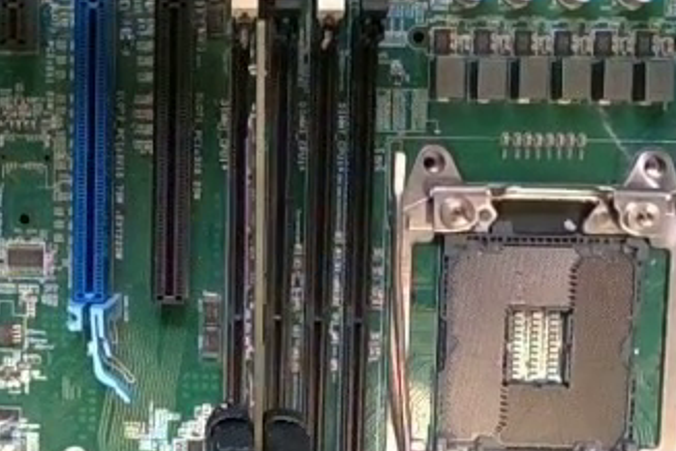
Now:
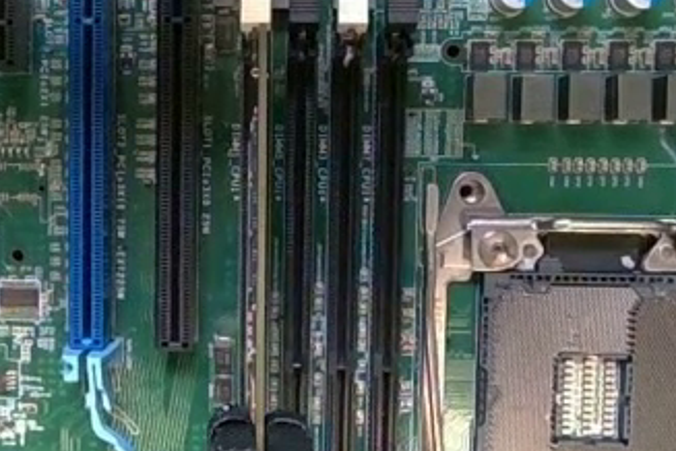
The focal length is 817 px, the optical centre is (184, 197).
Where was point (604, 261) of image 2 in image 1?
[549, 224]
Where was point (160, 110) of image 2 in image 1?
[157, 87]
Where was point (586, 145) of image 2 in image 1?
[534, 122]
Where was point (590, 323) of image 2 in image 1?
[536, 279]
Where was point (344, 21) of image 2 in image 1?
[323, 8]
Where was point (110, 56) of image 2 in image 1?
[112, 38]
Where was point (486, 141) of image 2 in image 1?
[447, 117]
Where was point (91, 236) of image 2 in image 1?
[94, 201]
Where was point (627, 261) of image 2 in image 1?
[569, 224]
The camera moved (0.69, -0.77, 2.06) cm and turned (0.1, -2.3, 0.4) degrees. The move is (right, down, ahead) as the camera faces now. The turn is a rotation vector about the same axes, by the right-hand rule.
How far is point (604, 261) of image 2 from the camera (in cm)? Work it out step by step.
Same point in image 1: (549, 224)
Lens distortion: small
Corrected for the turn = (549, 224) rotated by (-0.1, 2.3, -0.4) degrees = (589, 223)
Disparity in y = 223 − 261 = -38 px
Pixels from centre = 223 − 197 = 26 px
Depth = (focal length × move down − pixels from centre × move ahead) / disparity = (817 × (-0.77) − 26 × 2.06) / (-38) = (-629.09 − 53.56) / (-38) = -682.65 / (-38) = 18.0 cm
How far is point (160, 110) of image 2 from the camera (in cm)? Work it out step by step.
Same point in image 1: (157, 87)
Lens distortion: small
Corrected for the turn = (157, 87) rotated by (-0.1, 2.3, -0.4) degrees = (189, 89)
Disparity in x = 189 − 160 = 29 px
Pixels from centre = 189 − 184 = 5 px
Depth = (focal length × move right − pixels from centre × move ahead) / disparity = (817 × 0.69 − 5 × 2.06) / 29 = (563.73 − 10.3) / 29 = 553.43 / 29 = 19.1 cm
